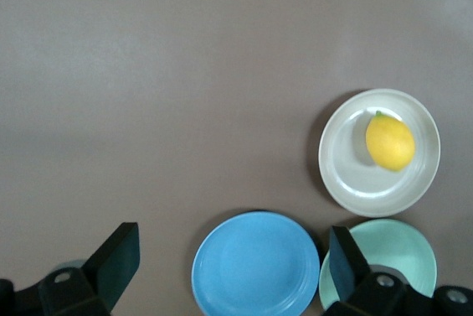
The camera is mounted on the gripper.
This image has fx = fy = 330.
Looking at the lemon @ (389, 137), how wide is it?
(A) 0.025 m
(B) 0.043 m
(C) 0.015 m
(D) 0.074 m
(D) 0.074 m
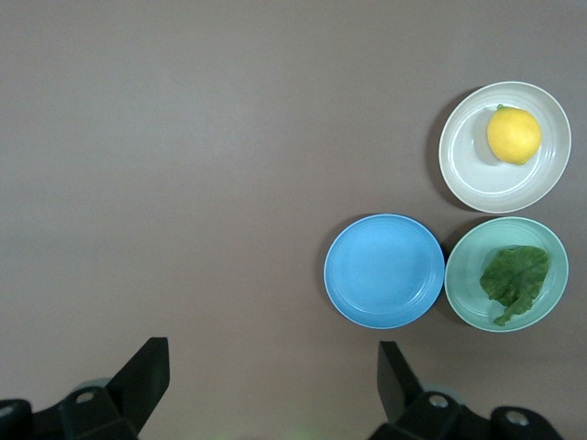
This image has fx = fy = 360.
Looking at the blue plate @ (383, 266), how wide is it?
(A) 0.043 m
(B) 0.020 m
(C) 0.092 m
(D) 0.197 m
(D) 0.197 m
